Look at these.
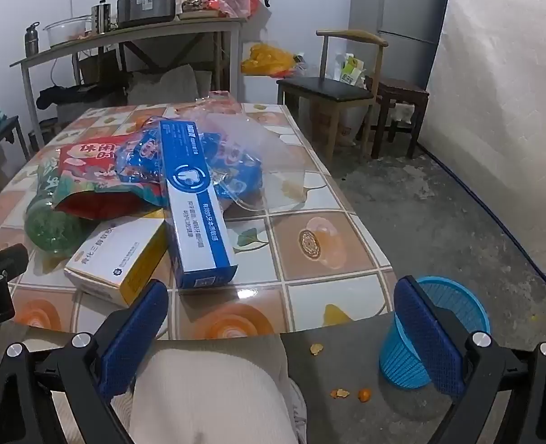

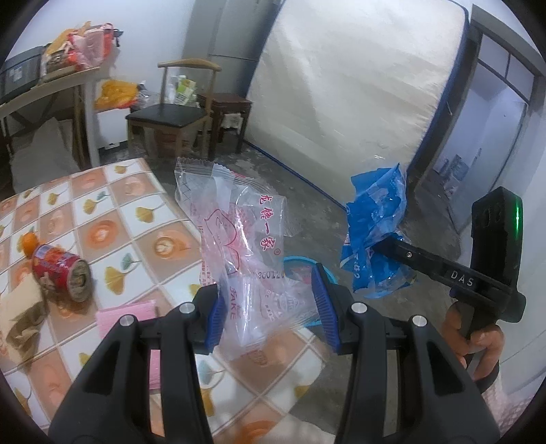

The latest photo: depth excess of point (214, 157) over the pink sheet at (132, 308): 1.282 meters
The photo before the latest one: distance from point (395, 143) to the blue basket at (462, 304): 1.475 meters
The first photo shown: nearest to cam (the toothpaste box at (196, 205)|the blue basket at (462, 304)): The toothpaste box
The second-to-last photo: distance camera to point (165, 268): 0.255 meters
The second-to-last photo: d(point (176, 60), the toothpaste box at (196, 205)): 1.951 meters
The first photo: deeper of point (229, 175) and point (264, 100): Point (264, 100)
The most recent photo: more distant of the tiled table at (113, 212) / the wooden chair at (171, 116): The wooden chair
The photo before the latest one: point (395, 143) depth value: 1.752 meters
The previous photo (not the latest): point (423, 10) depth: 1.338 meters
